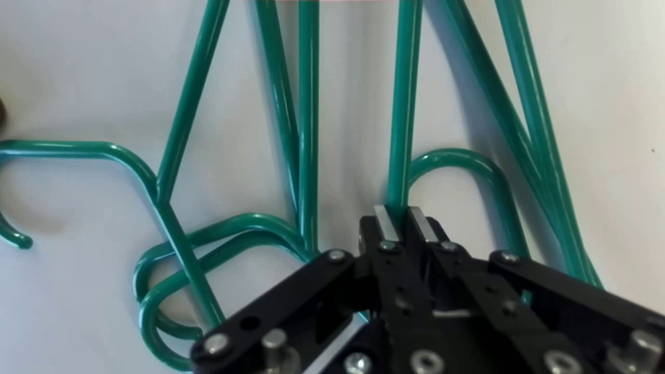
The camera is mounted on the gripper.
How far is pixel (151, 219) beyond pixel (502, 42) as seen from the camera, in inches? 1.6 inches
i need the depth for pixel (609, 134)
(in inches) 6.6 inches
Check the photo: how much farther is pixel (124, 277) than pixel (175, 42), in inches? 1.5 inches
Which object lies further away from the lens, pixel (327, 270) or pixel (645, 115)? pixel (645, 115)
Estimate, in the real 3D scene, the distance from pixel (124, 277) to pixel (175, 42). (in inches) 5.5 inches
